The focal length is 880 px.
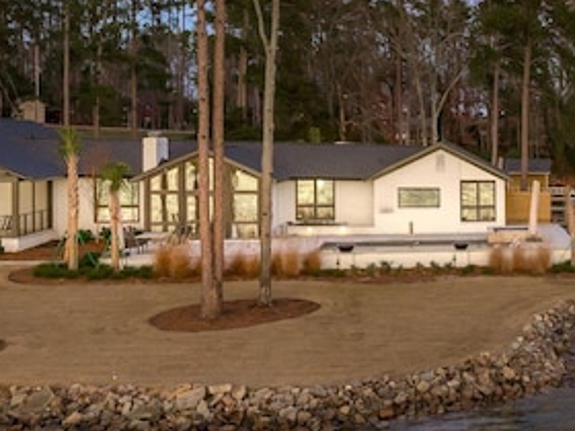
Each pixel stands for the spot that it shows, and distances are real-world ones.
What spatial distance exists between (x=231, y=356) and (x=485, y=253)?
1327 cm

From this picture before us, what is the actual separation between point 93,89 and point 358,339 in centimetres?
3336

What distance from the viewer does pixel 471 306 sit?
20185 mm

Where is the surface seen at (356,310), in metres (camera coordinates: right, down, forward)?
(1.44, 2.03, 19.28)

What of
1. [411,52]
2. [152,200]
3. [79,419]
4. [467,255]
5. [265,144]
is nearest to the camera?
[79,419]

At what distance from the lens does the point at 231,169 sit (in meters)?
30.5

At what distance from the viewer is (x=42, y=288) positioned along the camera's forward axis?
2180cm

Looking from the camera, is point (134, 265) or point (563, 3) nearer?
point (134, 265)

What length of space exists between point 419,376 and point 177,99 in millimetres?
51120

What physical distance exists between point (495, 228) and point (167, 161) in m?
11.8

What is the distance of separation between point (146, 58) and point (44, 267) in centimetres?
3267

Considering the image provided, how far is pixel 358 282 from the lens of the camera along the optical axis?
23414 mm

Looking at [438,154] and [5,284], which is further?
[438,154]

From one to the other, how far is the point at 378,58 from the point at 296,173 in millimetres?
27634

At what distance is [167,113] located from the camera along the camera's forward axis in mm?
67834

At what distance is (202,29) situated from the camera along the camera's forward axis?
16.7 meters

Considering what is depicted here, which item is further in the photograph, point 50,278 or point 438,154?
point 438,154

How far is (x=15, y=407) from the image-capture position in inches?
482

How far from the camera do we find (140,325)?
1743 cm

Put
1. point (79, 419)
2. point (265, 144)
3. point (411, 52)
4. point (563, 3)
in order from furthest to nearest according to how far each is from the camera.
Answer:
point (411, 52), point (563, 3), point (265, 144), point (79, 419)

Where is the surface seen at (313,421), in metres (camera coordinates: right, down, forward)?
(0.32, 2.82, 12.33)

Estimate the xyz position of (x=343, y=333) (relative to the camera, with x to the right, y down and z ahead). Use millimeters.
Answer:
(1026, 2204, 16879)

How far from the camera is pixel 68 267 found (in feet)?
78.1
